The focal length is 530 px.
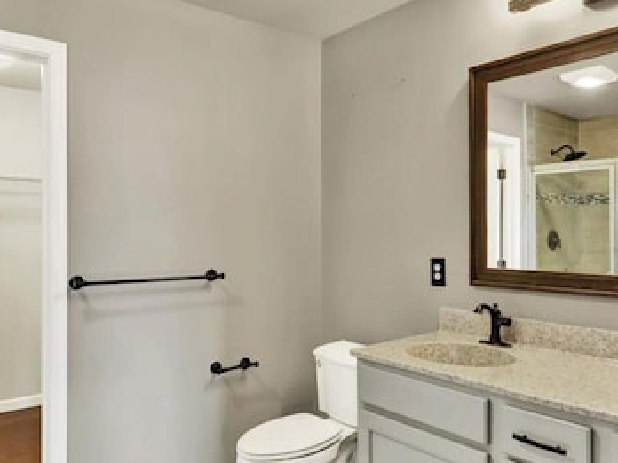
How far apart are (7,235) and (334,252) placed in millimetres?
2605

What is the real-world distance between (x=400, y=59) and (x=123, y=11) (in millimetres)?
1289

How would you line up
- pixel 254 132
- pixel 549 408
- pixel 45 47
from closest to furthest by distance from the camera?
pixel 549 408
pixel 45 47
pixel 254 132

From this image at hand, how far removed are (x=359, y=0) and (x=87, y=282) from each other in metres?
1.78

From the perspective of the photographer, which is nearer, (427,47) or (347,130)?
(427,47)

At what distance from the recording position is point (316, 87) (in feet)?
9.98

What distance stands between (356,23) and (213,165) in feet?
3.52

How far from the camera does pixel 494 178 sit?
7.10 feet

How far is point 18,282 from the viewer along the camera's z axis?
4.07m

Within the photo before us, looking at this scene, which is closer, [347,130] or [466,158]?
[466,158]

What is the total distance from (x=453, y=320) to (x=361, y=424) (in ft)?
2.09

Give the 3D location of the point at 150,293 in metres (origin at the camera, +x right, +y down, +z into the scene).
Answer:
(-0.72, 0.29, 2.46)

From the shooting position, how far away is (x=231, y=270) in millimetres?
2731

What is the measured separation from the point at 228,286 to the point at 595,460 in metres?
1.84

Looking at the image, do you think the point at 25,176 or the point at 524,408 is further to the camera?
the point at 25,176

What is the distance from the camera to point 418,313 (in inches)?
98.3

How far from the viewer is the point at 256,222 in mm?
2822

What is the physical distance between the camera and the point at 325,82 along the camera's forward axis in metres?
3.02

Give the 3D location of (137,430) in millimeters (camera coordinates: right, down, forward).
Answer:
(-765, 895, 2419)

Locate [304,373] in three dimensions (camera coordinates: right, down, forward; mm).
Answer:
(-19, 809, 3007)

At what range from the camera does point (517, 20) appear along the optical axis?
2.08 meters

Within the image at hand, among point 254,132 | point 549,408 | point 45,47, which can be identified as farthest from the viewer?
point 254,132

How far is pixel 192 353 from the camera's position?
2591 mm
